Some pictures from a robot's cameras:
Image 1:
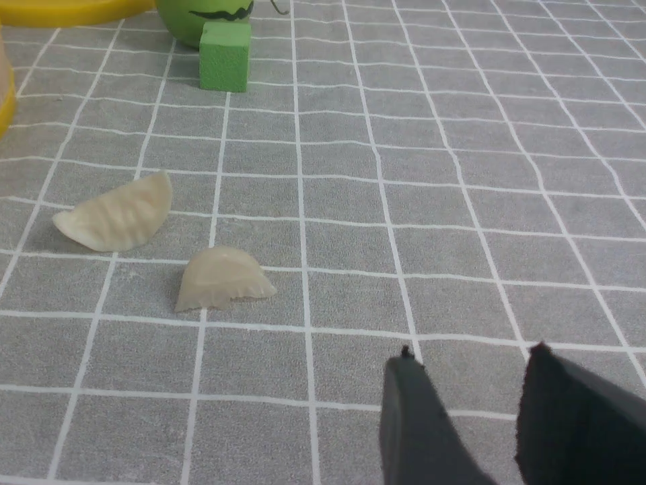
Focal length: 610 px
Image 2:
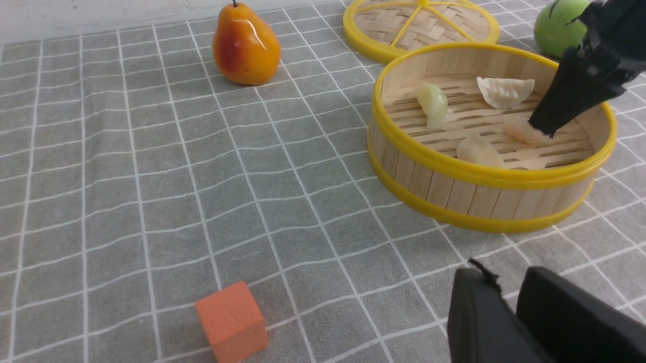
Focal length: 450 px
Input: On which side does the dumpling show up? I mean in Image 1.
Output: left
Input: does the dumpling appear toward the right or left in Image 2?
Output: right
